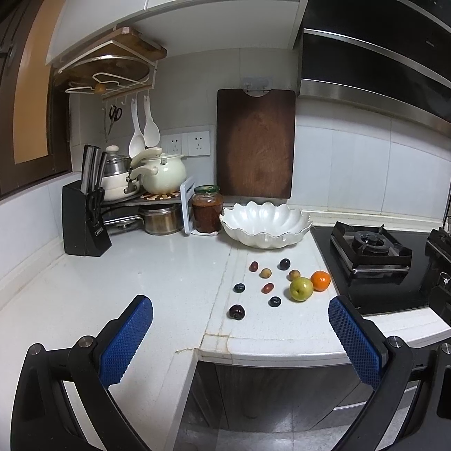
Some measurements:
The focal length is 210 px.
Trimming a strip off just one side edge, which side, left or right, would you crop to cut out the knife block at column 85, row 235 but keep the orange at column 321, row 279?

Left.

If arms enter from the left and right edges of the photo and the nearer arm always does the grasp, should the left arm take the green apple?

No.

Would tapping the green apple from the left move it closer to the middle of the image?

No.

If this photo were printed on clear film and viewed from the front, would the knife block at column 85, row 235 be on the left or right of the dark cherry at column 236, row 311?

Left.

